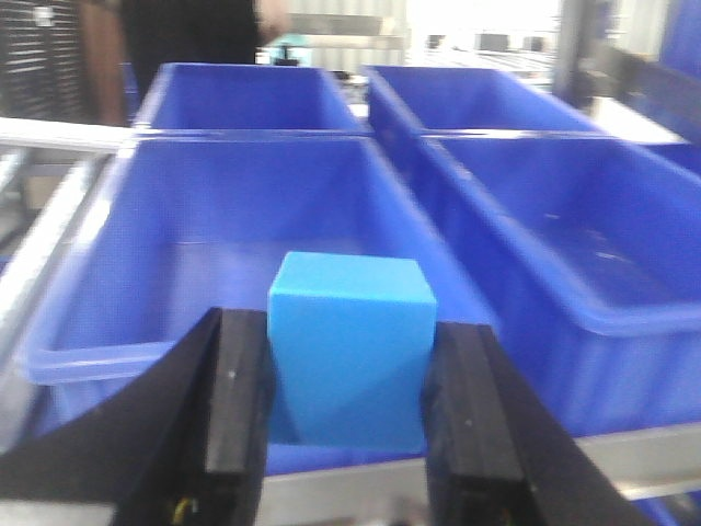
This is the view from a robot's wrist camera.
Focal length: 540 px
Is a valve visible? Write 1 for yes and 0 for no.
0
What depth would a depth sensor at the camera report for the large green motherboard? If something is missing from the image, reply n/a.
n/a
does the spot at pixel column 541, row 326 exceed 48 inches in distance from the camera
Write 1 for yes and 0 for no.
0
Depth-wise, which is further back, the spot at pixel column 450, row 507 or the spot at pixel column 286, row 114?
the spot at pixel column 286, row 114
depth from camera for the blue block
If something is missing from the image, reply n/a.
4 inches
